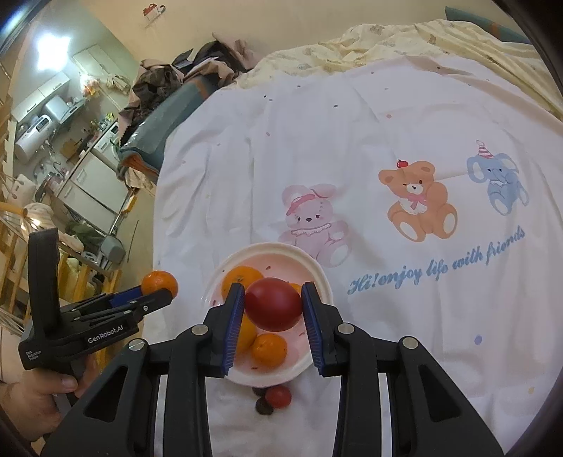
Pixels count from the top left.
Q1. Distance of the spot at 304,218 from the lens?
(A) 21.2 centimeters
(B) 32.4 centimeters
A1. (B)

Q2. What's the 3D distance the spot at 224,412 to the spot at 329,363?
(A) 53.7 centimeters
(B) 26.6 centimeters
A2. (B)

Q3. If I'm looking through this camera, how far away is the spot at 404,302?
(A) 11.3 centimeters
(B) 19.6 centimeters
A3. (B)

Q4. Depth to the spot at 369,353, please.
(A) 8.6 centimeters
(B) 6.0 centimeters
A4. (B)

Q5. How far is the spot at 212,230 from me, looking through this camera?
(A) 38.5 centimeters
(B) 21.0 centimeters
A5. (A)

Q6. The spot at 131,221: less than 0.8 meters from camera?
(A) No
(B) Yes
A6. (A)

